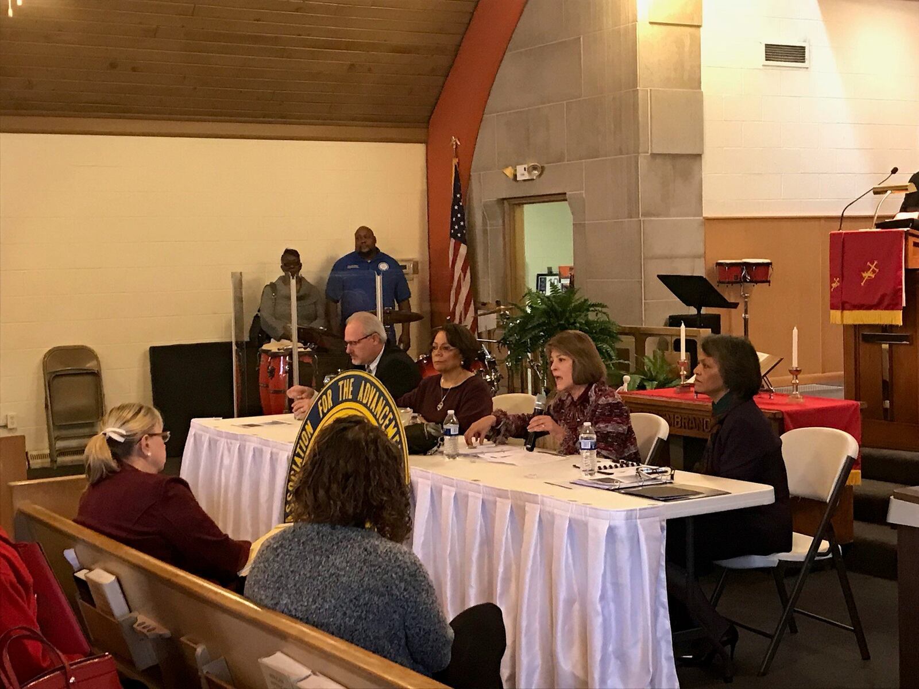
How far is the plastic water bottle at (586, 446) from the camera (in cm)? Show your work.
Endpoints: (587, 421), (588, 477)
Physical span ≈ 19.1 cm
Span in the image = √((588 - 587)² + (477 - 421)²) = 56 px
Focal length ≈ 1120 px
Distance from the camera = focal length · physical span / span in the image = 1120 · 19.1 / 56 = 382.0 cm
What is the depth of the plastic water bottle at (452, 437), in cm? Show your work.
Endpoints: (450, 410), (452, 458)
Physical span ≈ 19.2 cm
Span in the image = √((452 - 450)² + (458 - 410)²) = 48 px
Distance from the camera = focal length · physical span / span in the image = 1120 · 19.2 / 48 = 448.0 cm
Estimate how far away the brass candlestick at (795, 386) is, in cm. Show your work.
Endpoints: (795, 366), (795, 401)
Physical span ≈ 16.9 cm
Span in the image = 401 - 366 = 35 px
Distance from the camera = focal length · physical span / span in the image = 1120 · 16.9 / 35 = 540.8 cm
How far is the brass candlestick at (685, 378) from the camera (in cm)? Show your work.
Endpoints: (685, 360), (683, 392)
Physical span ≈ 17.6 cm
Span in the image = √((685 - 683)² + (392 - 360)²) = 32 px
Distance from the camera = focal length · physical span / span in the image = 1120 · 17.6 / 32 = 616.0 cm
